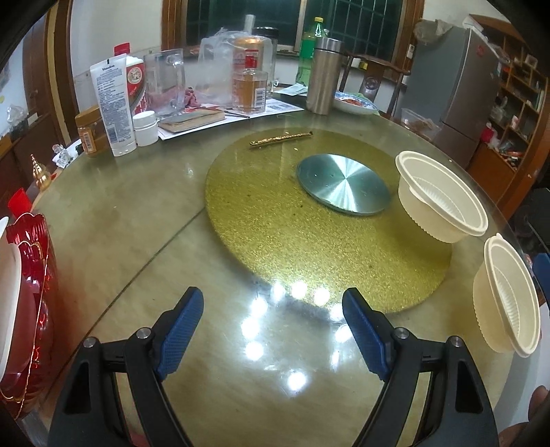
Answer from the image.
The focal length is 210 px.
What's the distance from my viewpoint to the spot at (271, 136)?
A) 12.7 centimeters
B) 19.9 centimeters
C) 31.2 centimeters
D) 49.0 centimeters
C
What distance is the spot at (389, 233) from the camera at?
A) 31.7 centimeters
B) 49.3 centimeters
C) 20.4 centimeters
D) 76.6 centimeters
C
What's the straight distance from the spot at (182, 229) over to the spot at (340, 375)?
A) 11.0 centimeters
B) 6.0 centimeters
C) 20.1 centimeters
C
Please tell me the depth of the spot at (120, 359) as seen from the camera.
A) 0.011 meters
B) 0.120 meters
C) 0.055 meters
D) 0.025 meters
C
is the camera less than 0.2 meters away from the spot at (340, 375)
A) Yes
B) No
A
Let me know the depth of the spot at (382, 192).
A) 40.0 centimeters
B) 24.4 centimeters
B
